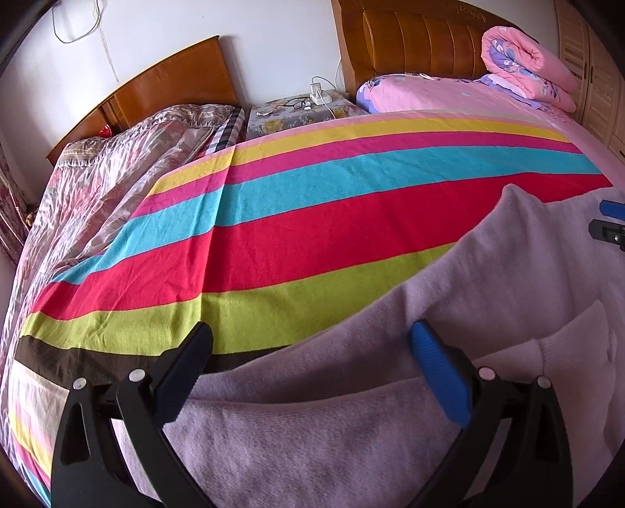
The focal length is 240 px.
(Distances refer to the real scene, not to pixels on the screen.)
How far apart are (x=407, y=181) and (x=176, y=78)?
4.497 ft

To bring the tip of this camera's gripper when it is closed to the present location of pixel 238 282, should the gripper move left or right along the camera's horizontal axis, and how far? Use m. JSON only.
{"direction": "left", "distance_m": 0.050}

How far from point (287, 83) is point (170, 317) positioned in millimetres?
1370

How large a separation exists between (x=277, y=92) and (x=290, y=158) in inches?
47.36

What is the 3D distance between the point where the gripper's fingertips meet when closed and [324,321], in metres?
0.007

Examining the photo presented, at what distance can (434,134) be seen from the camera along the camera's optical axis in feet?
0.797

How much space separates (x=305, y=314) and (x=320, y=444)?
0.251ft

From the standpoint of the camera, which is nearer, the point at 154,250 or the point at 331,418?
the point at 331,418

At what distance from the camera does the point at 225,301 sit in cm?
14.9

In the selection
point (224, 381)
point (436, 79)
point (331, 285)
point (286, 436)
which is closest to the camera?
point (286, 436)

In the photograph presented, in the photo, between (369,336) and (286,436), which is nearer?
(286,436)

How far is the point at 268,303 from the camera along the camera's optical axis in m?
0.143

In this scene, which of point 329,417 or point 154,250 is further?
point 154,250

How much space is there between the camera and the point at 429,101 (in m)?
0.613

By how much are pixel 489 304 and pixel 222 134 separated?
40.56 inches

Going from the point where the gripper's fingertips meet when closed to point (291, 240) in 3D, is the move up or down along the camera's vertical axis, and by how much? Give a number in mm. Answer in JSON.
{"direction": "up", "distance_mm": 47}

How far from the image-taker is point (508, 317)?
99 millimetres

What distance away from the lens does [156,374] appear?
65mm

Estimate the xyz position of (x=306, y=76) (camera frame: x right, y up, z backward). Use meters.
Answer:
(-0.030, 0.999, -1.059)

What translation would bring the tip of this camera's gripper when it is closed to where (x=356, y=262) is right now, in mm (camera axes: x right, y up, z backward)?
(28, 31, -22)

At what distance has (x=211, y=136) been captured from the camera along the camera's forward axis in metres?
0.865

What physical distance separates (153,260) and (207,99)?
1.269 m

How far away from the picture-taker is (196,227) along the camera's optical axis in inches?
7.95

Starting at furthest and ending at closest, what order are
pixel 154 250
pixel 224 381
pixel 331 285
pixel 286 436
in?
pixel 154 250, pixel 331 285, pixel 224 381, pixel 286 436

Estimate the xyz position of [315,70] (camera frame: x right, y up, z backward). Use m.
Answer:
(0.018, 1.027, -1.035)

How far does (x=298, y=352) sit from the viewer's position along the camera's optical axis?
0.101m

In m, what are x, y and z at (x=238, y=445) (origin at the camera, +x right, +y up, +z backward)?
(-0.028, -0.072, -0.069)
